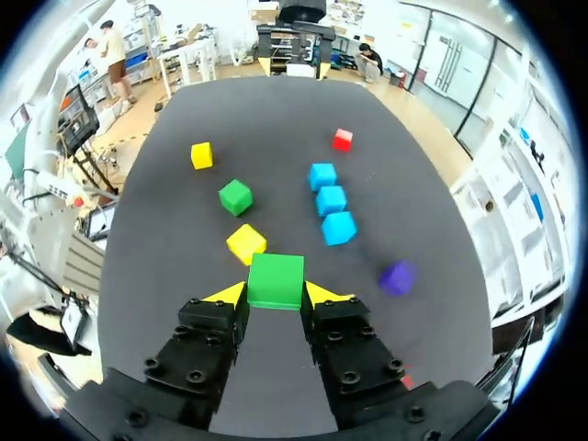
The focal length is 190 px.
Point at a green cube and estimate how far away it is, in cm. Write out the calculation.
Position in the image: (276, 279)
Edges: (248, 279), (303, 283)
Span in the image = sqrt((303 - 248)^2 + (283 - 279)^2) = 55 px
Physical span: about 3.0 cm
Depth = focal length * physical span / span in the image = 190 * 3.0 / 55 = 10.4 cm
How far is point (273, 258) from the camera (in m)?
0.11
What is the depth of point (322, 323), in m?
0.07
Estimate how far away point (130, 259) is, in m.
0.21
